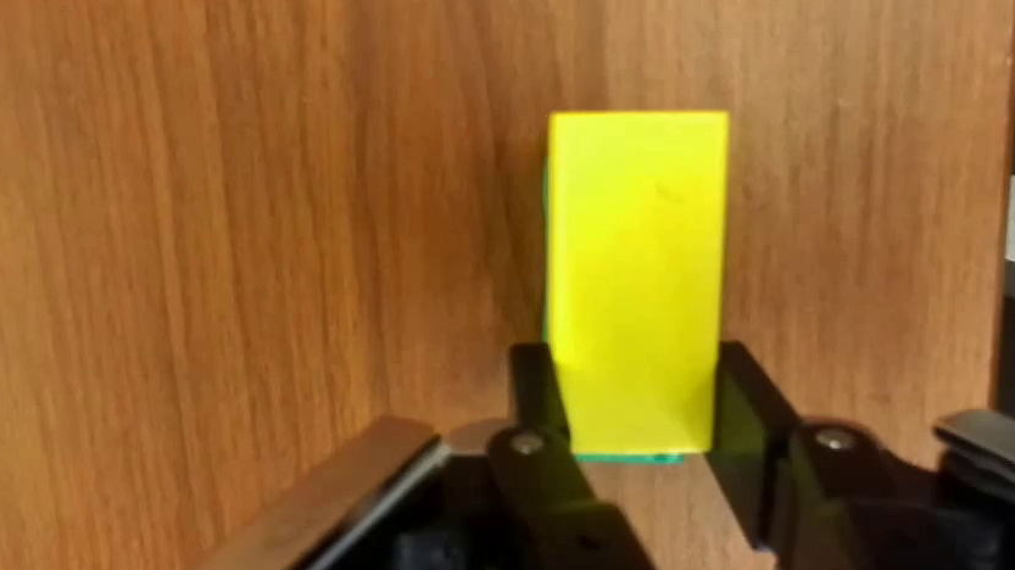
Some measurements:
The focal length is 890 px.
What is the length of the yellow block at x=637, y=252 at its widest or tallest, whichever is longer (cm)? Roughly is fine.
6
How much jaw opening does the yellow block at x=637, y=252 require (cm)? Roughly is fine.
3
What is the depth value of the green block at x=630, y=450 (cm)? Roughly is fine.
16
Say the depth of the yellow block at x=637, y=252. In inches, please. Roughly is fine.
6
